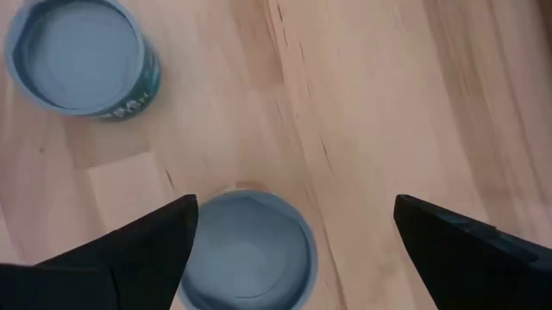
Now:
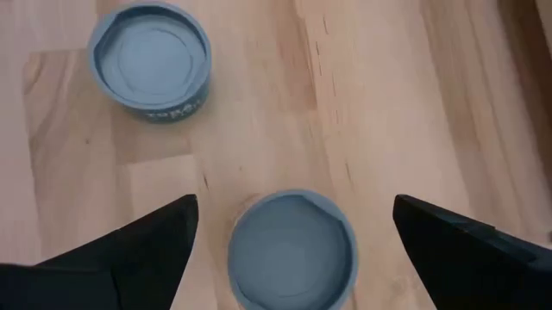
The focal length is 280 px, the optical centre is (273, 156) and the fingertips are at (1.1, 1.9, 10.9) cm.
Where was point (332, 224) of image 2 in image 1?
[289, 220]
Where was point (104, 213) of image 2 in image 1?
[74, 220]
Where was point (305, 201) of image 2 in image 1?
[253, 200]
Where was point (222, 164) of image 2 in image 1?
[184, 157]
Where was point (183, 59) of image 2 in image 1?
[117, 51]
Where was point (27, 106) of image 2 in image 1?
out of view
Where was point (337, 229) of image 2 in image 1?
[294, 226]
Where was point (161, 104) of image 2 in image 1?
[100, 105]
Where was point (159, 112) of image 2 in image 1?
[99, 114]
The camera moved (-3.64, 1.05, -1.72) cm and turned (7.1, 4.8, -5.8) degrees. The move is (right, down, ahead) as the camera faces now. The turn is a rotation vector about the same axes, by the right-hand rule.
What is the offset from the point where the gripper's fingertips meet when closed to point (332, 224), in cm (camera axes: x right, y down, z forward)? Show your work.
Same point in image 1: (289, 220)
Lens distortion: small
With the camera's turn undone = (289, 220) rotated by (-7.1, -4.8, 5.8) degrees = (257, 258)
Shift in x = 257 − 332 = -75 px
Pixels from centre = 257 − 273 = -16 px
Depth = (focal length × move right − pixels from centre × move ahead) ÷ shift = (280 × (-3.64) − (-16) × (-1.72)) ÷ (-75) = (-1019.2 − 27.52) ÷ (-75) = -1046.72 ÷ (-75) = 14.0 cm
Right of the camera = (x − centre x) × depth ÷ focal length = (332 − 273) × 14.0 ÷ 280 = 3.0 cm
Down from the camera = (y − centre y) × depth ÷ focal length = (224 − 156) × 14.0 ÷ 280 = 3.4 cm
From the fingertips = (right, down, depth) − fingertips = (3.0, 3.4, 14.0) − (1.1, 1.9, 10.9) = (1.9, 1.5, 3.1) cm
Is that point where the fingertips would close? no
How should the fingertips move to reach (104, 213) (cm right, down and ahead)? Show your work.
Same point in image 1: (74, 220)
Lens distortion: small
With the camera's turn undone = (74, 220) rotated by (-7.1, -4.8, 5.8) degrees = (21, 239)
Shift in x = 21 − 104 = -83 px
Pixels from centre = 21 − 273 = -252 px
Depth = (focal length × move right − pixels from centre × move ahead) ÷ shift = (280 × (-3.64) − (-252) × (-1.72)) ÷ (-83) = (-1019.2 − 433.44) ÷ (-83) = -1452.64 ÷ (-83) = 17.5 cm
Right of the camera = (x − centre x) × depth ÷ focal length = (104 − 273) × 17.5 ÷ 280 = -10.6 cm
Down from the camera = (y − centre y) × depth ÷ focal length = (213 − 156) × 17.5 ÷ 280 = 3.6 cm
From the fingertips = (right, down, depth) − fingertips = (-10.6, 3.6, 17.5) − (1.1, 1.9, 10.9) = (-11.7, 1.7, 6.6) cm
Is that point where the fingertips would close? no
